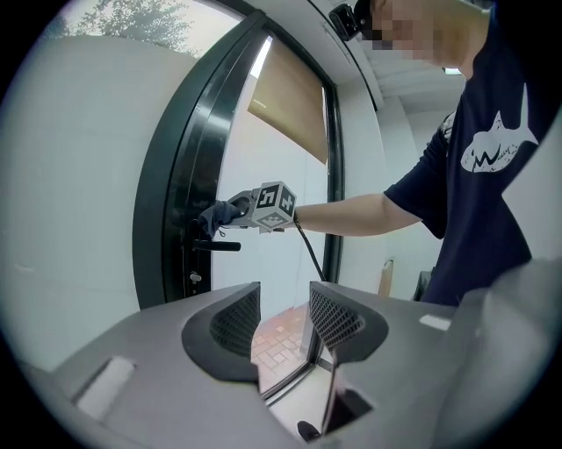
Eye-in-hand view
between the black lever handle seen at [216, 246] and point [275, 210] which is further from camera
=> The black lever handle seen at [216, 246] is more distant.
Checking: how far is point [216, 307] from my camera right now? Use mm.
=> Depth: 66 millimetres.
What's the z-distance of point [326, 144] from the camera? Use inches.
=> 30.2 inches, roughly.
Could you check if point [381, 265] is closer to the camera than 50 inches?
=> yes
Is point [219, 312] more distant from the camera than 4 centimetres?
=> yes
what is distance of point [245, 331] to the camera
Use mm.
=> Point [245, 331] sits about 85 millimetres away.
